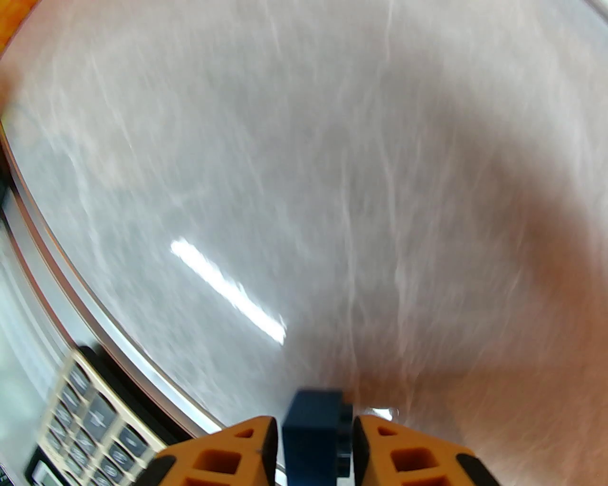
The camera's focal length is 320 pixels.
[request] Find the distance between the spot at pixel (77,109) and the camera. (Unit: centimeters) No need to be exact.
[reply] Around 14 centimeters.
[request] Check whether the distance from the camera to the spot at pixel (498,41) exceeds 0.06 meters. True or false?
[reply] True
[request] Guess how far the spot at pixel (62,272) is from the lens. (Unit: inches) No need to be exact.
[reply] About 6 inches.
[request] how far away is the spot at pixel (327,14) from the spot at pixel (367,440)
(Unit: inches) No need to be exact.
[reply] ~7 inches
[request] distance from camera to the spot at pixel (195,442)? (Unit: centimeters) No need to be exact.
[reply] Its depth is about 7 centimeters.
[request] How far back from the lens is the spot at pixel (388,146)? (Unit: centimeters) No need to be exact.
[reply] It's roughly 12 centimeters from the lens.
